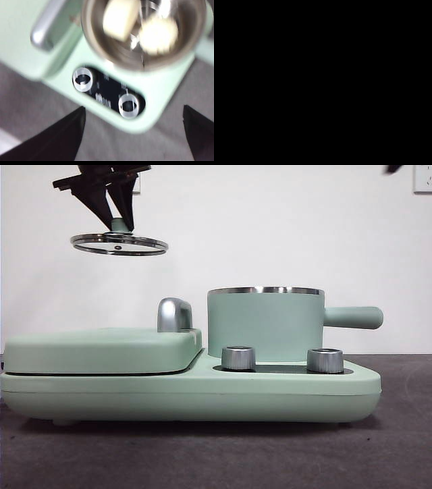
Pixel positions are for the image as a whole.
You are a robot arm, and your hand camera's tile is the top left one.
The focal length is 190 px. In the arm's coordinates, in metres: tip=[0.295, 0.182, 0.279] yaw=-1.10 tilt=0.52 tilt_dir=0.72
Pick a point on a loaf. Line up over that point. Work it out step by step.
Loaf: pixel (120, 15)
Where the gripper would land: (149, 99)
Gap right in the image ≈ -0.037 m
Gap up in the image ≈ 0.113 m
Image right, in the arm's axes = (cos(yaw), sin(yaw)) = (cos(-1.10), sin(-1.10)) = (0.454, -0.891)
Image up, in the arm's axes = (-sin(yaw), cos(yaw)) = (0.891, 0.454)
Move = gap right × image right + gap up × image up = -0.037 × (0.454, -0.891) + 0.113 × (0.891, 0.454) = (0.084, 0.084) m
New position = tip + move = (0.295, 0.182) + (0.084, 0.084) = (0.379, 0.266) m
Length of the move = √(0.084² + 0.084²) = 0.119 m
Lined up before the move (within 0.02 m)? 0.119 ≥ 0.02, so no
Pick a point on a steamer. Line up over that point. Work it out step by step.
Steamer: pixel (144, 55)
Where the gripper would land: (149, 99)
Gap right in the image ≈ -0.006 m
Gap up in the image ≈ 0.061 m
Image right, in the arm's axes = (cos(yaw), sin(yaw)) = (cos(-1.10), sin(-1.10)) = (0.454, -0.891)
Image up, in the arm's axes = (-sin(yaw), cos(yaw)) = (0.891, 0.454)
Move = gap right × image right + gap up × image up = -0.006 × (0.454, -0.891) + 0.061 × (0.891, 0.454) = (0.052, 0.033) m
New position = tip + move = (0.295, 0.182) + (0.052, 0.033) = (0.347, 0.215) m
Length of the move = √(0.052² + 0.033²) = 0.062 m
Lined up before the move (within 0.02 m)? 0.062 ≥ 0.02, so no
